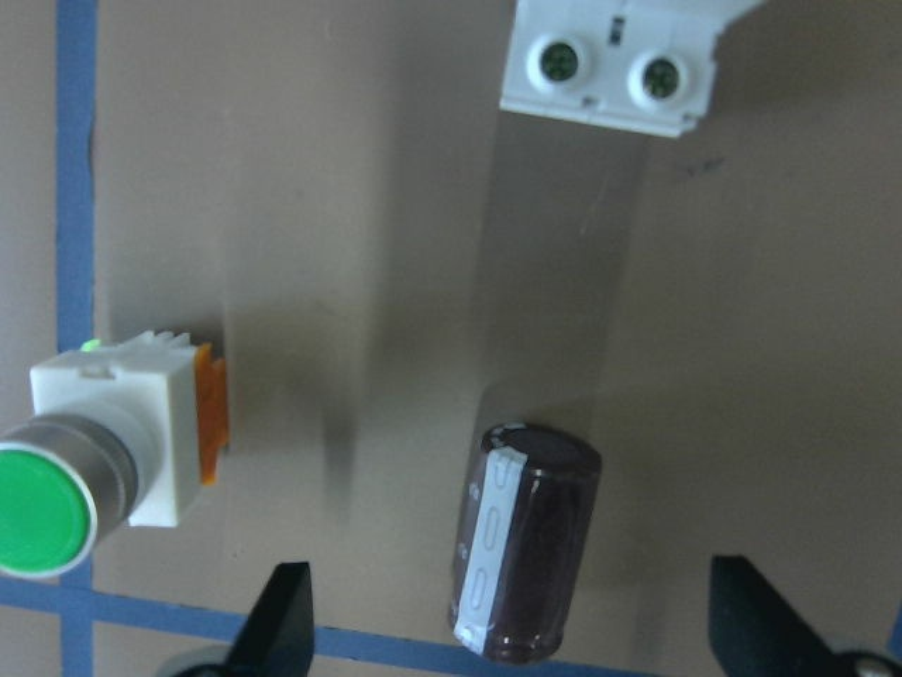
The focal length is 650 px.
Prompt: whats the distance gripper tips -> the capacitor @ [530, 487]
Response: approximately 2.6 centimeters

